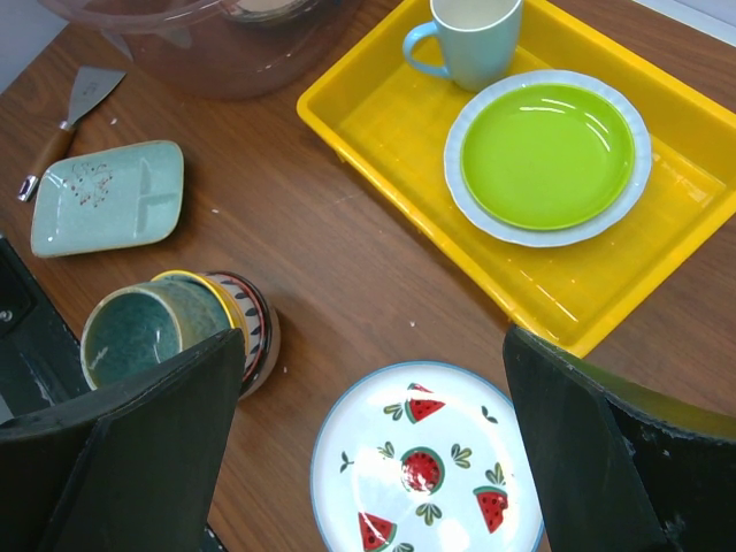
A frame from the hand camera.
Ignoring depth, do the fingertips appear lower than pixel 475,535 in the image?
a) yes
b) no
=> b) no
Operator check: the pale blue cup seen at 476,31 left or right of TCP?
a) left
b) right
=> b) right
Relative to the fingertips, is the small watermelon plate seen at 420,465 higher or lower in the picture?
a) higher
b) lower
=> b) lower
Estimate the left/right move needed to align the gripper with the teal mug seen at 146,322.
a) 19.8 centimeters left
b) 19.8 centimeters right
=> a) 19.8 centimeters left
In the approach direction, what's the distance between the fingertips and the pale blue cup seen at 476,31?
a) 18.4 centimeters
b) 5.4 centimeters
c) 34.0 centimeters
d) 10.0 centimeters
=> c) 34.0 centimeters
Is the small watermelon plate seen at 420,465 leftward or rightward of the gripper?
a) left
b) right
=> b) right
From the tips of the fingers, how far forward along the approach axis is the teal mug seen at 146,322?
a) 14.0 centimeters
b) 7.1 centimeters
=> a) 14.0 centimeters
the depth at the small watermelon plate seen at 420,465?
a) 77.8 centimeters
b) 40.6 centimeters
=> b) 40.6 centimeters
